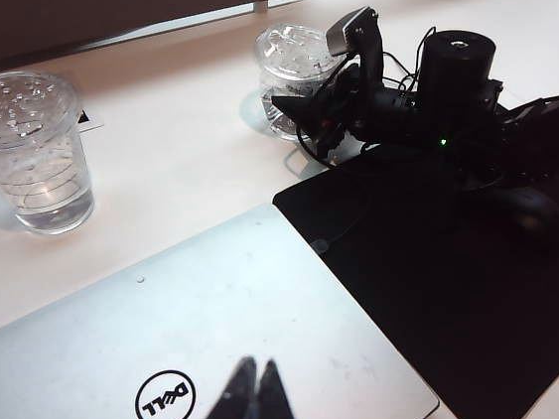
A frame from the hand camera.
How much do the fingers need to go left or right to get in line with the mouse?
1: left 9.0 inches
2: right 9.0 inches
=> 2
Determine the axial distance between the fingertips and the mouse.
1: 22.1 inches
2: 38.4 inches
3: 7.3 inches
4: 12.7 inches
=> 4
